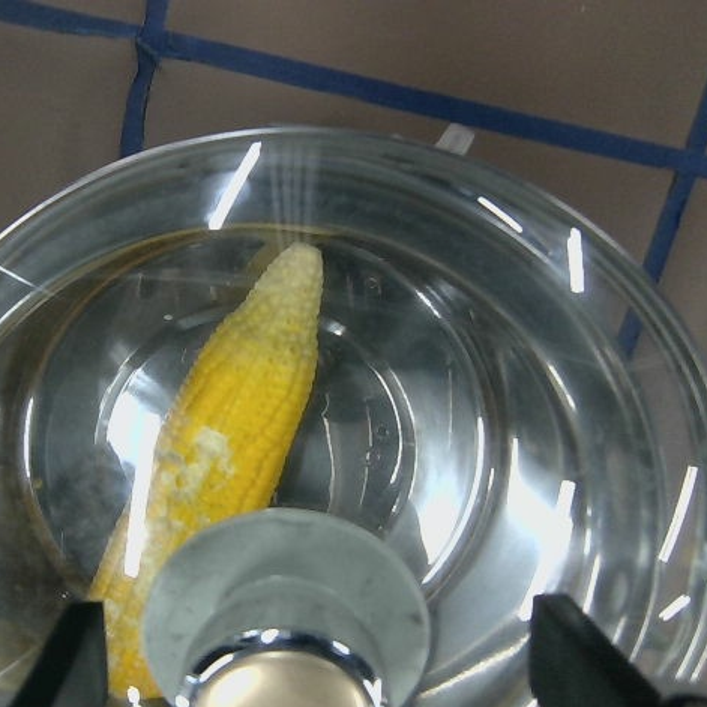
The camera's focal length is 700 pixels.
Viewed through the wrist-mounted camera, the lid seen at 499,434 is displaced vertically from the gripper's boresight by 2 centimetres up.
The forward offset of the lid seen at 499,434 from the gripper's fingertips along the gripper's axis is 10 centimetres.
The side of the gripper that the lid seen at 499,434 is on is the right.
